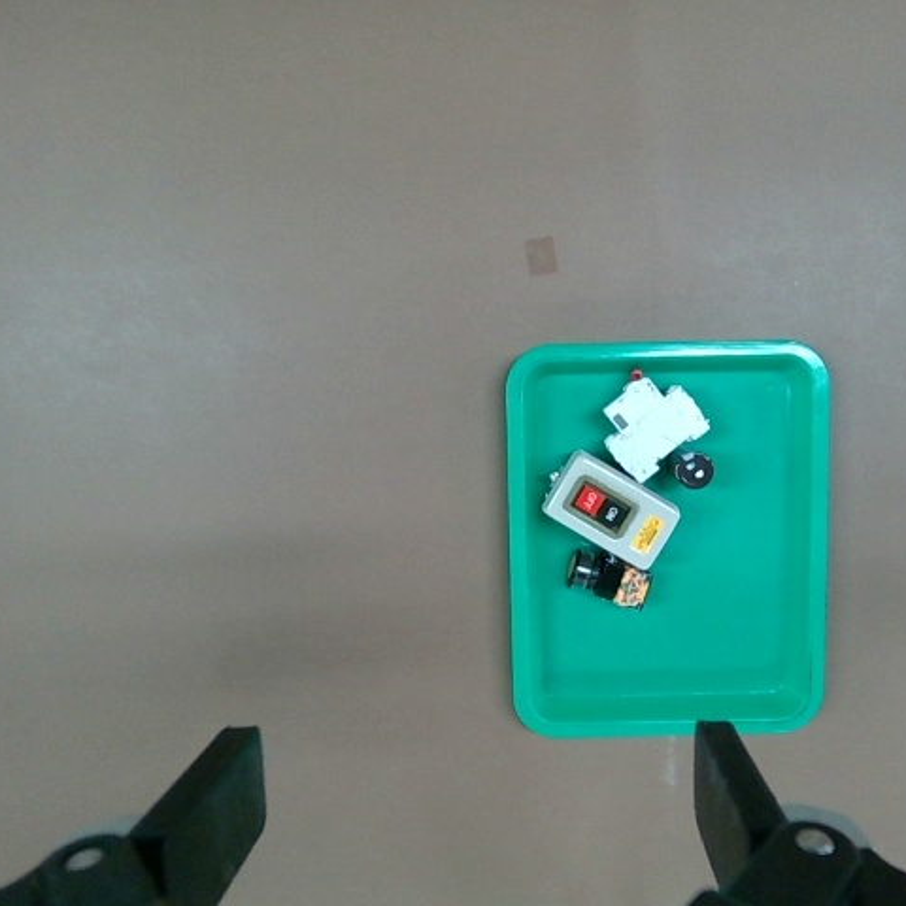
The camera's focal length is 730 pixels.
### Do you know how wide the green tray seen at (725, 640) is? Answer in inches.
10.3

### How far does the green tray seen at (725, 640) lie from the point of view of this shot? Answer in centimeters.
63.6

